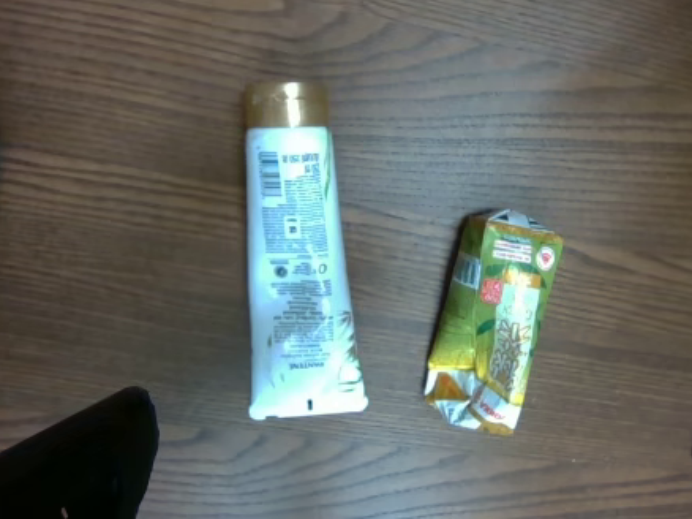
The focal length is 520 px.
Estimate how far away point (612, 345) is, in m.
0.377
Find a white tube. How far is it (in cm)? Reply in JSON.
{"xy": [307, 369], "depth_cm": 32.4}
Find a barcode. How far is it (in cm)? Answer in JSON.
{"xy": [468, 265], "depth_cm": 32.6}
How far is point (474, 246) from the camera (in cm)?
32.1
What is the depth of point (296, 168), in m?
0.291
